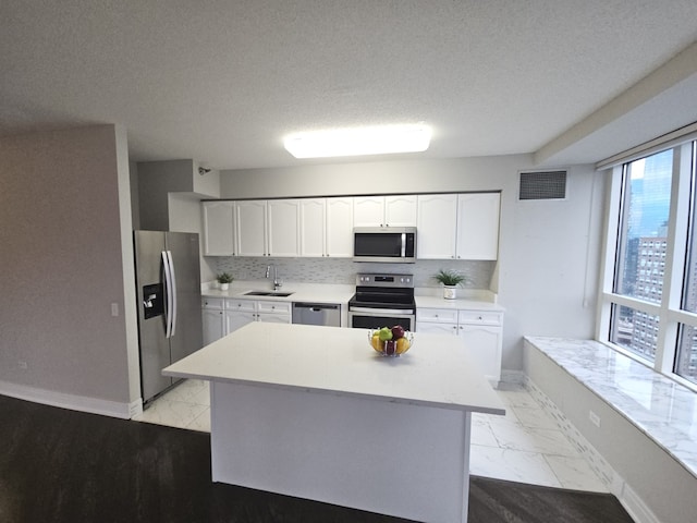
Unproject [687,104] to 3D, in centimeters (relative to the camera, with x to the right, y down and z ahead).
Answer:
(197, -91, 168)

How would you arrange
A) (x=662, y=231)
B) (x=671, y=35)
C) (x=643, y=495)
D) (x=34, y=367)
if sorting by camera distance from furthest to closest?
(x=34, y=367)
(x=662, y=231)
(x=643, y=495)
(x=671, y=35)

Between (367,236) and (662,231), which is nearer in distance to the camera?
(662,231)

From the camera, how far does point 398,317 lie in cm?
329

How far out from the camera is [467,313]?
3.21m

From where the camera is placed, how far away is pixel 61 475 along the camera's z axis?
6.47 ft

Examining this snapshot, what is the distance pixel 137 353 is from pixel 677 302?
4514mm

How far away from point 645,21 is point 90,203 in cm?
378

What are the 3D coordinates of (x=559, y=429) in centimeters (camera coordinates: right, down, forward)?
(183, 146, 251)

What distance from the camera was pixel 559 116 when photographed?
2.21 metres

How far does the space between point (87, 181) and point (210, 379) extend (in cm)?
226

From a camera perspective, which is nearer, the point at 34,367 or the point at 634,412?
the point at 634,412

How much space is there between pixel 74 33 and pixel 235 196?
2630mm

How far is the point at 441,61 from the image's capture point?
1.54 metres

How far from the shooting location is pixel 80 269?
2.60m

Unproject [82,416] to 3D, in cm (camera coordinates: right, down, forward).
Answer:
(-241, 140, 262)

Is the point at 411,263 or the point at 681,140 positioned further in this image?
the point at 411,263

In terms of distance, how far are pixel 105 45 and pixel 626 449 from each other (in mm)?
3674

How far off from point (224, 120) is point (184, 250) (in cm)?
163

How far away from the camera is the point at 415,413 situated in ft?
5.18

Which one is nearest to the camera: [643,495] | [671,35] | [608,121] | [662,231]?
[671,35]

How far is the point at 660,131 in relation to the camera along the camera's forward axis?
2111 millimetres

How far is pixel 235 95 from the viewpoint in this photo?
1.90 meters
